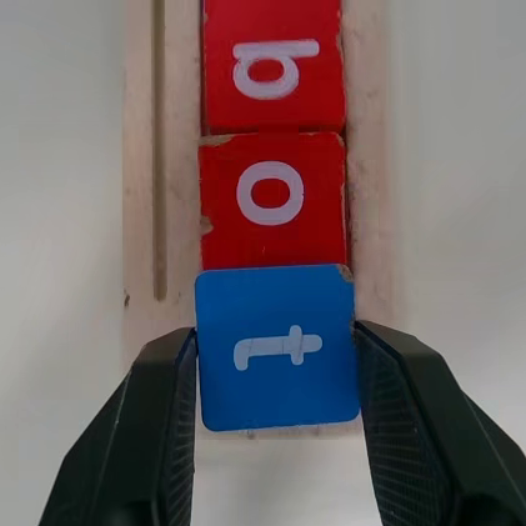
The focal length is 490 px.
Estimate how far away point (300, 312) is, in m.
0.10
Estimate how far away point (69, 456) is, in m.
0.06
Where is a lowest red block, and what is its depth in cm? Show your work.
Position in the image: (271, 186)
Opposite edges: (201, 202), (342, 198)
Apparent span = √((342 − 201)² + (202 − 198)²) = 141 px
True span ≈ 3.1 cm
Distance from the camera = focal length × true span / apparent span = 490 × 3.1 / 141 = 10.8 cm
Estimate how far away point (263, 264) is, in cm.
10.4
